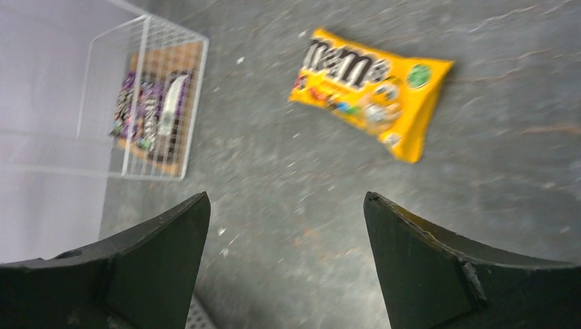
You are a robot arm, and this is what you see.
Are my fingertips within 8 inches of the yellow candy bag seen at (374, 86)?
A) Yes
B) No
A)
